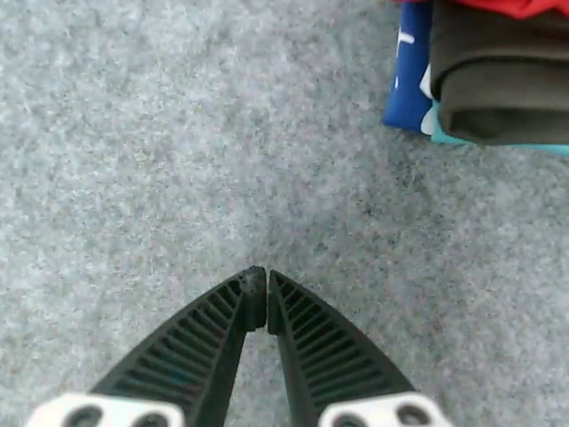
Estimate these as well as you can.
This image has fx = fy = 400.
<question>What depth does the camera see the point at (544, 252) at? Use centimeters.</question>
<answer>13.6cm</answer>
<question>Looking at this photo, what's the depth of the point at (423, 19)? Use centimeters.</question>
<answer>12.7cm</answer>
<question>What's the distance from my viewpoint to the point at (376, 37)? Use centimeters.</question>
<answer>14.4cm</answer>
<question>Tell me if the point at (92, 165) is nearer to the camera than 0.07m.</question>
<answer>no</answer>
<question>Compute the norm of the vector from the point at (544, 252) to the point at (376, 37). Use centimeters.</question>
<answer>9.4cm</answer>
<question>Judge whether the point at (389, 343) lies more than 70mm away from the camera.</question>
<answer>yes</answer>
